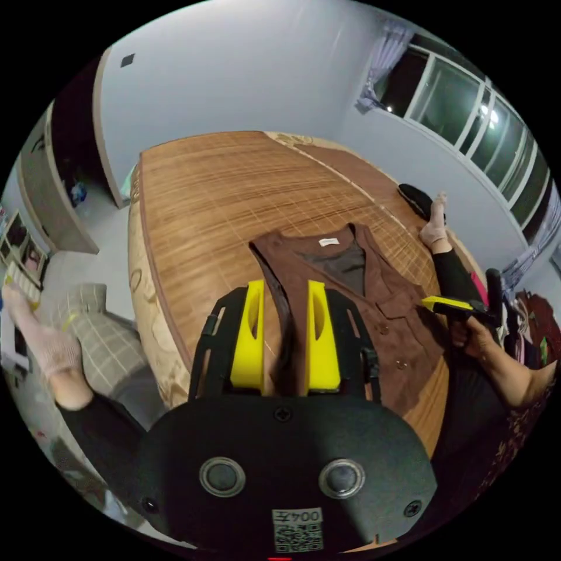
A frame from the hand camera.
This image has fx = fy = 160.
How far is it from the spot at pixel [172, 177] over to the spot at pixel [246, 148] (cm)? 44.6
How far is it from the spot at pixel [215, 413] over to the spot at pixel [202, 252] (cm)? 32.0
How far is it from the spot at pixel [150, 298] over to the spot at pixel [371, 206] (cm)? 78.2
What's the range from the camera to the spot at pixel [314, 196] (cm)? 51.3
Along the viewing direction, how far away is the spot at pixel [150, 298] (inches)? 9.6
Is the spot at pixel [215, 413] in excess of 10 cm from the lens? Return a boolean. false
